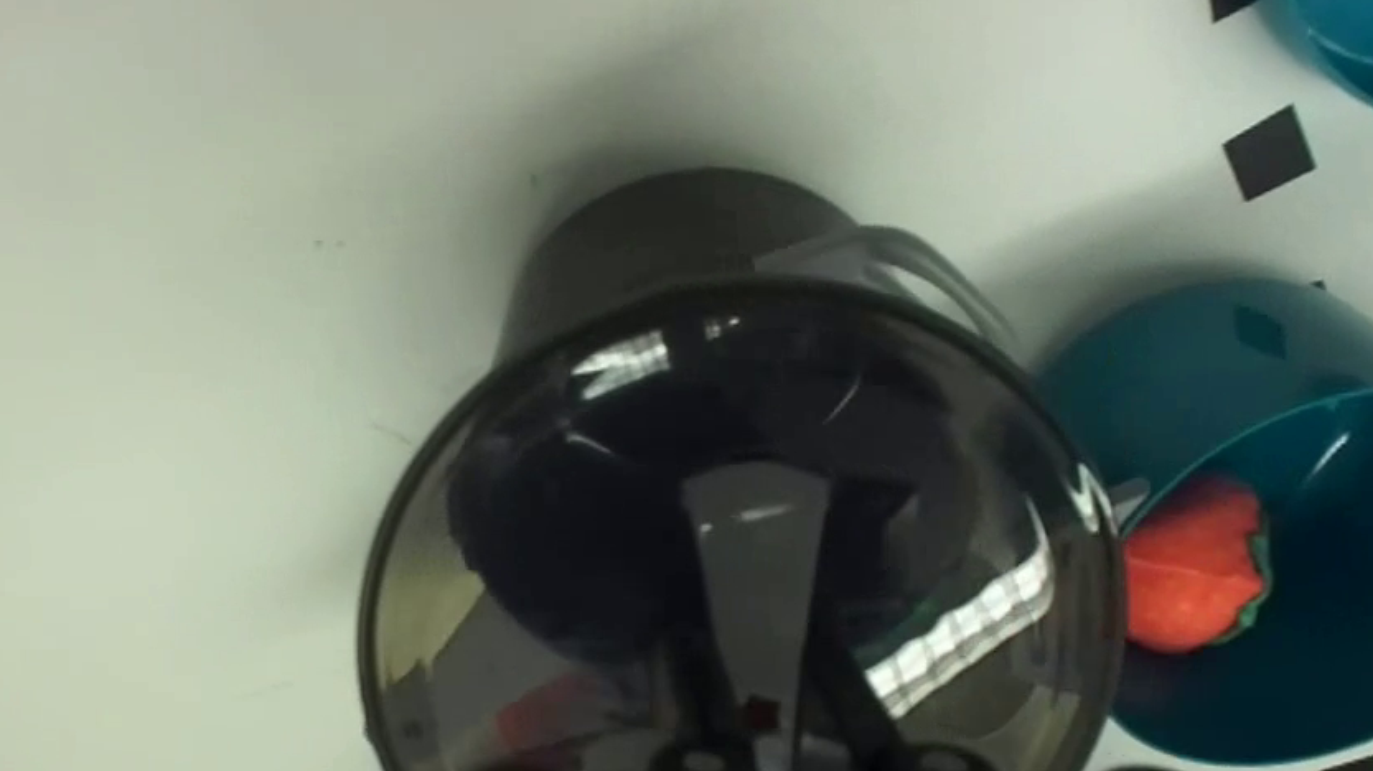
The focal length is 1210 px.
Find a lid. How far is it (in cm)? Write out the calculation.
Location: (770, 447)
Opposite edges: (374, 545), (1110, 532)
Size in the image = sqrt((1110 - 374)^2 + (545 - 532)^2) = 736 px
Physical size ≈ 11.4 cm
Depth = focal length * physical size / size in the image = 1210 * 11.4 / 736 = 18.7 cm
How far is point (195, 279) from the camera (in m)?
0.332
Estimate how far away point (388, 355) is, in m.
0.345
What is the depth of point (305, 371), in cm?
34.8
